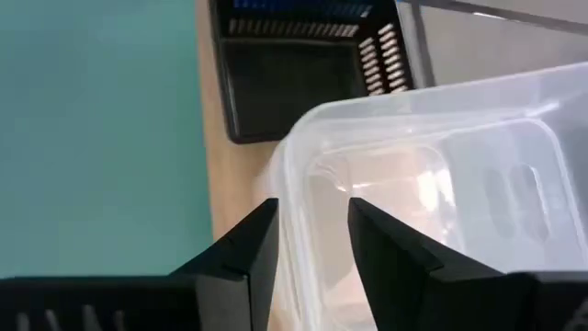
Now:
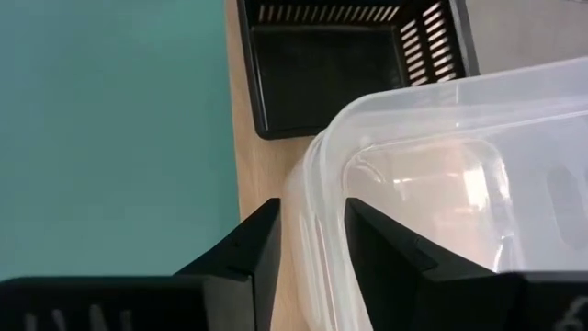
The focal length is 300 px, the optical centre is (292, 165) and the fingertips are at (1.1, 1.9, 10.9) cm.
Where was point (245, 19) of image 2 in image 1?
[217, 30]
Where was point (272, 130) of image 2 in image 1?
[241, 135]
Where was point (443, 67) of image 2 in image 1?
[396, 80]
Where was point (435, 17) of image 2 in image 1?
[388, 35]
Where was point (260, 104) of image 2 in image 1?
[231, 111]
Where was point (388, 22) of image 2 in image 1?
[347, 38]
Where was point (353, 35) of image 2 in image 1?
[317, 48]
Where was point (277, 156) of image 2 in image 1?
[246, 160]
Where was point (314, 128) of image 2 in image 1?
[278, 134]
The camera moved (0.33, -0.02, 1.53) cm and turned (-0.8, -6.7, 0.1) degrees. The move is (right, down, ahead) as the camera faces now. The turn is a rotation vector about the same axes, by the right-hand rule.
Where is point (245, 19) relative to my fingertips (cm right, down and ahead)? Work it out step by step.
In image 1: (217, 30)
Lens distortion: small
Without the rotation = (217, 30) rotated by (0.8, 6.7, -0.1) degrees = (253, 28)
Disparity in y = 28 - 19 = 9 px, too small to triangulate
Depth: about 21.4 cm
Right of the camera = (x - centre x) * depth / focal length = (245 - 292) * 21.4 / 300 = -3.4 cm
Down from the camera = (y - centre y) * depth / focal length = (19 - 165) * 21.4 / 300 = -10.4 cm
Offset = (right, down, depth) - fingertips = (-3.4, -10.4, 21.4) - (1.1, 1.9, 10.9) = (-4.5, -12.3, 10.5) cm
If I closed now, would that point be between the fingertips? no
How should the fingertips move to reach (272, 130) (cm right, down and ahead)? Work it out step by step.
In image 1: (241, 135)
Lens distortion: small
Without the rotation = (241, 135) rotated by (0.8, 6.7, -0.1) degrees = (276, 131)
Disparity in x = 276 - 272 = 4 px, too small to triangulate
Depth: about 22.9 cm
Right of the camera = (x - centre x) * depth / focal length = (272 - 292) * 22.9 / 300 = -1.5 cm
Down from the camera = (y - centre y) * depth / focal length = (130 - 165) * 22.9 / 300 = -2.7 cm
Offset = (right, down, depth) - fingertips = (-1.5, -2.7, 22.9) - (1.1, 1.9, 10.9) = (-2.6, -4.6, 12.0) cm
If I closed now, would that point be between the fingertips? no
